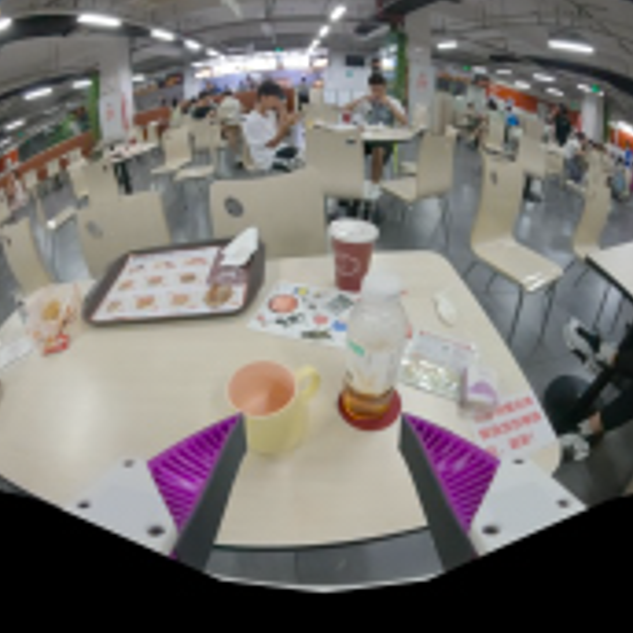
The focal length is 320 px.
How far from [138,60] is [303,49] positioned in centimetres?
408.8

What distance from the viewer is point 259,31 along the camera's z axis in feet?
16.660

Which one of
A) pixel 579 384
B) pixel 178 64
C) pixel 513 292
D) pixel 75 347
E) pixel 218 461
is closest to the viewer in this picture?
pixel 218 461

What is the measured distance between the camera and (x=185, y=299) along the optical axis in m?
0.620

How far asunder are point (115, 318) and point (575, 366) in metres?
2.041

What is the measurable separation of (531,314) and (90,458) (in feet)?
7.109

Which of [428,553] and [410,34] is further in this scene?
[410,34]

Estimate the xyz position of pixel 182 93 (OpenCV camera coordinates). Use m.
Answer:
(-3.220, -5.169, 5.694)

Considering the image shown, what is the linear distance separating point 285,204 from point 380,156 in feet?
6.960

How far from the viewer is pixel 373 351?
0.325 metres

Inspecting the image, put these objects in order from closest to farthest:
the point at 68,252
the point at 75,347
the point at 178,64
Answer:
the point at 75,347 < the point at 68,252 < the point at 178,64

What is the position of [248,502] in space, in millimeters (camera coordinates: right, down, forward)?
(-82, 221, 330)

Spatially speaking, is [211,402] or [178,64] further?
[178,64]

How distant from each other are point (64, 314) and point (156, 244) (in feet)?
1.480

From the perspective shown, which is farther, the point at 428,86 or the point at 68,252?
the point at 428,86

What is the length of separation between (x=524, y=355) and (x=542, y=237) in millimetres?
1873

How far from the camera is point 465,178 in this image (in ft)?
12.967

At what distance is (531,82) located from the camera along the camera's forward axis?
5.028 meters

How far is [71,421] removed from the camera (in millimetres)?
393

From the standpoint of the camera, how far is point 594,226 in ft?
4.308

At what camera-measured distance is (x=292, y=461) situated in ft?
1.227

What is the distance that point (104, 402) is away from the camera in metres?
0.432

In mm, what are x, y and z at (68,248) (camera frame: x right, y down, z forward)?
(-3006, -769, 2926)
